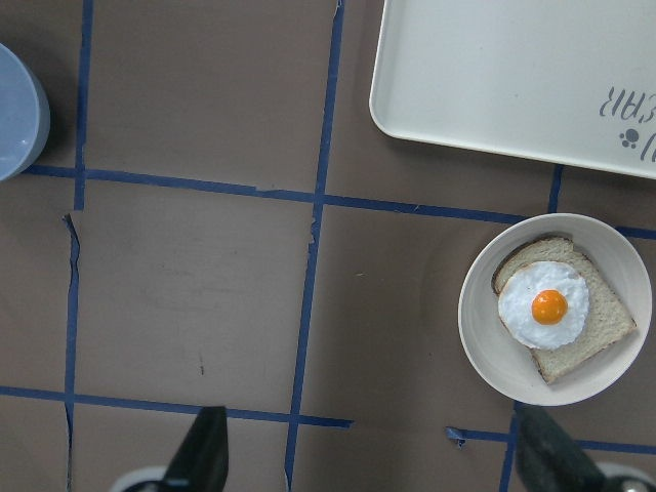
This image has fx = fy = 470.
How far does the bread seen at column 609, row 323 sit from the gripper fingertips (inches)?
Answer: 16.7
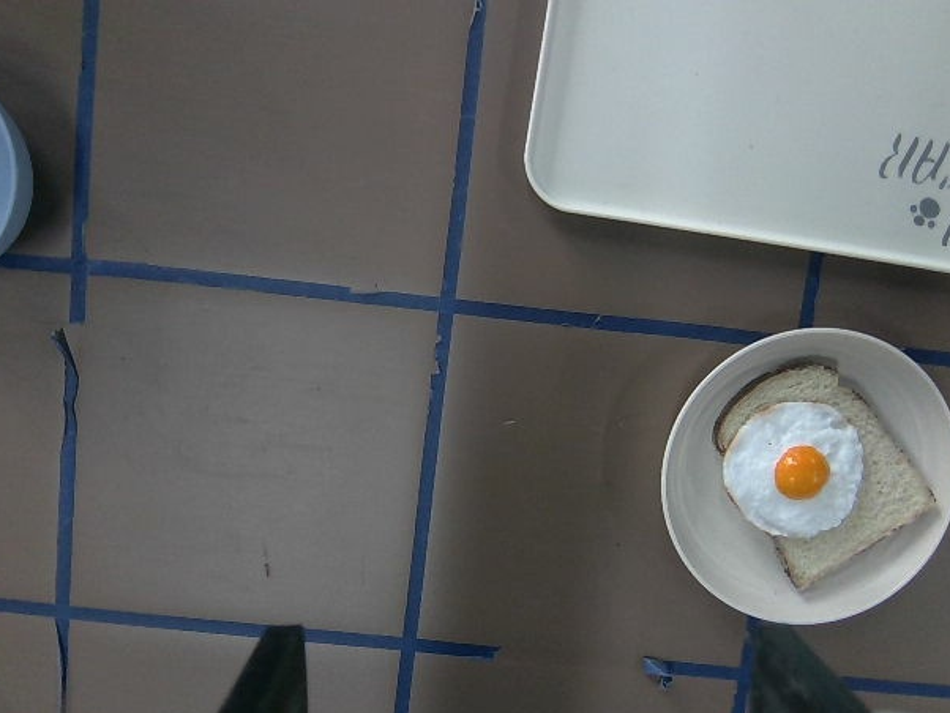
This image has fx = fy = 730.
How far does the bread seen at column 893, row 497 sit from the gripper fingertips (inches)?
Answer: 16.7
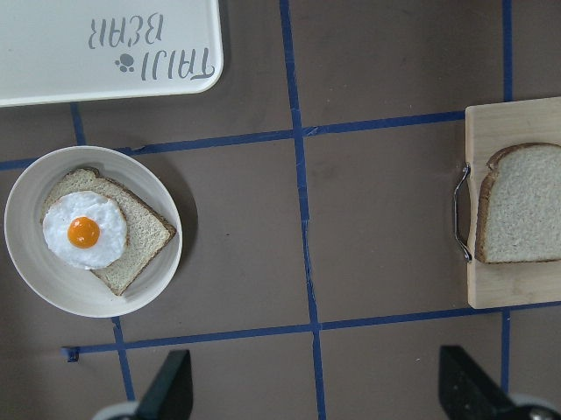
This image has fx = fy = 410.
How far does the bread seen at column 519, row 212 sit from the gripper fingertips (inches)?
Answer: 15.4
